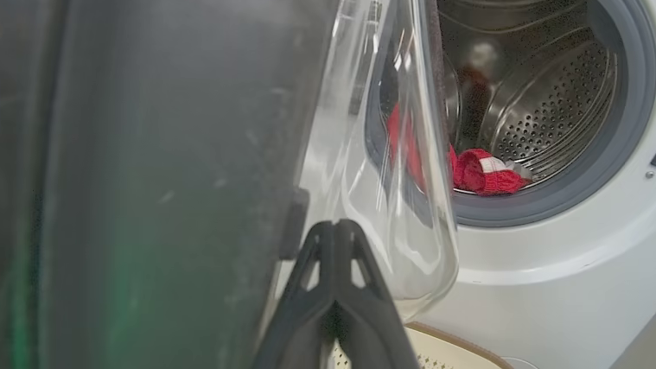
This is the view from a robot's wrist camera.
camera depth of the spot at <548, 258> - 50.5 centimetres.
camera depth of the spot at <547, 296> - 50.8 centimetres.
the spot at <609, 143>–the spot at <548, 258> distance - 15.5 centimetres.
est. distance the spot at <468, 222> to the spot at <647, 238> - 19.6 centimetres.
